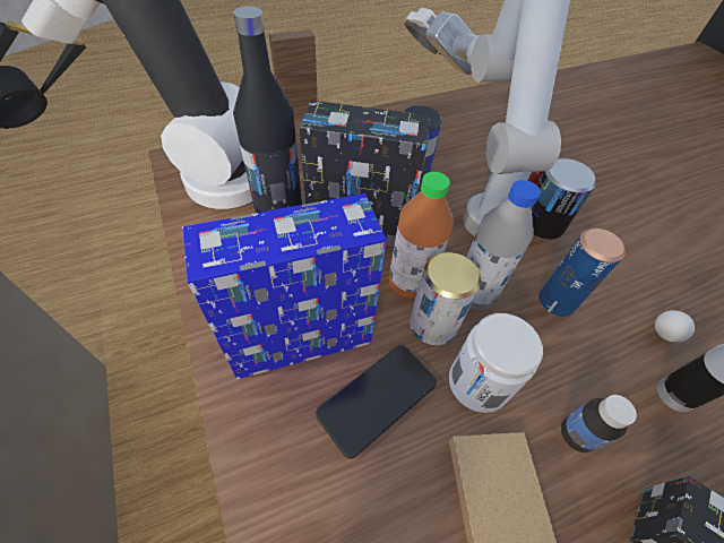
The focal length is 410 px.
In this image, the depth of the can at (444,298) is roughly 45.0 cm.
Looking at the bottle at (597,423) and the spot at (344,188), what sits nearer the lens is the bottle at (597,423).
The real-world distance between the bottle at (597,423) and the spot at (121,320) is approximately 134.4 cm.
